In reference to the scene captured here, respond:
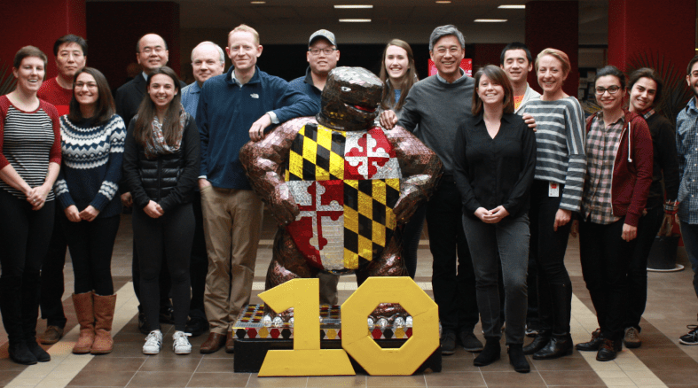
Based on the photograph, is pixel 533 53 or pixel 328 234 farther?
pixel 533 53

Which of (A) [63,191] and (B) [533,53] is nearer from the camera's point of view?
(A) [63,191]

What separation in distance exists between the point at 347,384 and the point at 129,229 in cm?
594

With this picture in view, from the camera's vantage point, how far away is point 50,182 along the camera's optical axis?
3.51 m

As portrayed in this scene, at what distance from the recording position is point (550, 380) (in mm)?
3280

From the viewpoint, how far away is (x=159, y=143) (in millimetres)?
3592

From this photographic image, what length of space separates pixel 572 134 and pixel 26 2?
4.91 metres

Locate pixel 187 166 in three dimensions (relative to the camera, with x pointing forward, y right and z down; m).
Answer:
(3.65, -0.83, -0.14)

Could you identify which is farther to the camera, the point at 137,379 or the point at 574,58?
the point at 574,58

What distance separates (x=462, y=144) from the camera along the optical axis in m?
3.41

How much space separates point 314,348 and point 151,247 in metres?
1.02

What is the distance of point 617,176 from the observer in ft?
11.3

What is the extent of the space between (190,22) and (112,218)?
30.1ft

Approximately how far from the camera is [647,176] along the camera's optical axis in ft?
11.2

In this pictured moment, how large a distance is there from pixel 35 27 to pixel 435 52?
4.04 meters

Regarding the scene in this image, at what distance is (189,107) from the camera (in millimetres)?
4110

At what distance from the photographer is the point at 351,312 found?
3.34 meters

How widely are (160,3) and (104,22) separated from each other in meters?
0.93

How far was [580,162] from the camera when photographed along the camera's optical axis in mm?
3354

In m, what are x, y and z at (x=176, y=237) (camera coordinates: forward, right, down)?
(3.67, -0.90, 0.23)

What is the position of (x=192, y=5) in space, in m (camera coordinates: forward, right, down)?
(10.22, -2.26, -2.72)
